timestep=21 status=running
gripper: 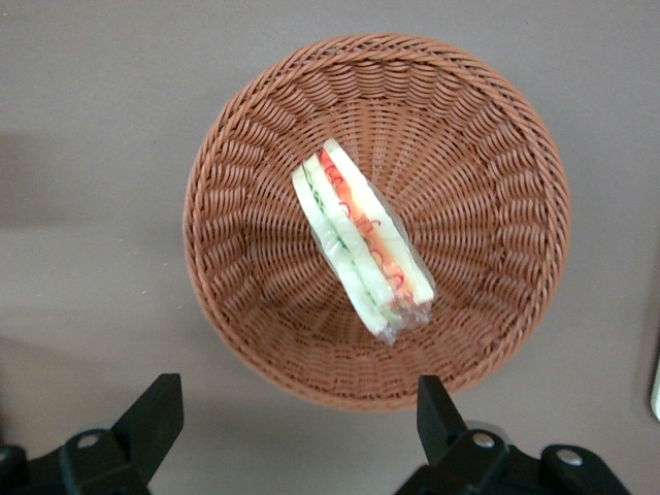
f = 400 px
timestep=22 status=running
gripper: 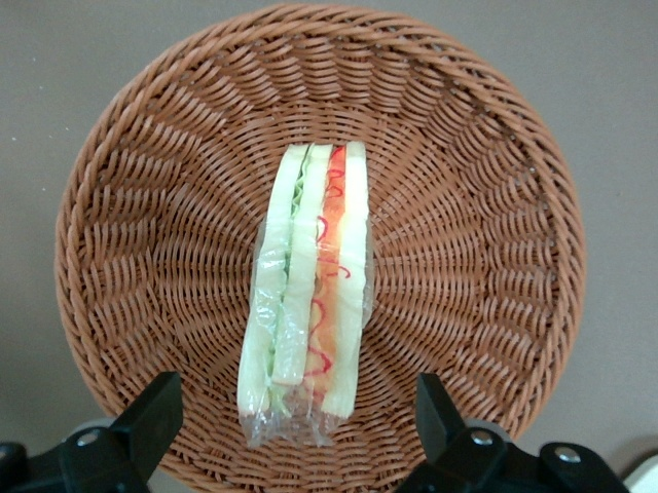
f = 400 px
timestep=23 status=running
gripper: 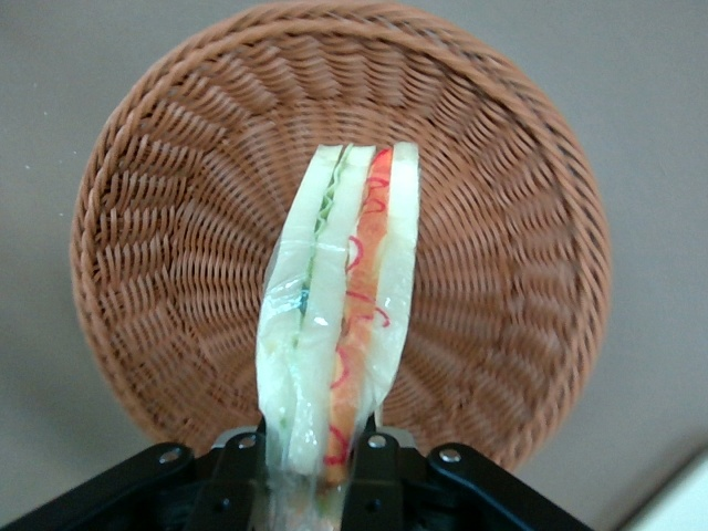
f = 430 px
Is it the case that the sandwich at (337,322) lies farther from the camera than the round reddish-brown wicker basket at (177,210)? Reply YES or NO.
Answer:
NO
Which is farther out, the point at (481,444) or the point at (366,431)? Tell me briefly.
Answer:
That would be the point at (481,444).
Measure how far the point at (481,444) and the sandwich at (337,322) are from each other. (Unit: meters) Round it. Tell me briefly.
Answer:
Somewhere around 0.16 m.
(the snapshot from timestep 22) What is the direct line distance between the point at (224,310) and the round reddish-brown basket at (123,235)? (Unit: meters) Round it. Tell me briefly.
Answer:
Roughly 0.08 m.
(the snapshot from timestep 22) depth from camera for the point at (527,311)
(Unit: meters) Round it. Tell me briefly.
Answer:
About 0.23 m.
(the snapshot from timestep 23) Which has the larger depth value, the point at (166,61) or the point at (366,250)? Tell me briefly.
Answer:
The point at (166,61) sits farther back.
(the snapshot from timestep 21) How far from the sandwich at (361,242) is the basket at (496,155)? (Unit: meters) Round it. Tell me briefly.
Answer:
It comes to 0.14 m.
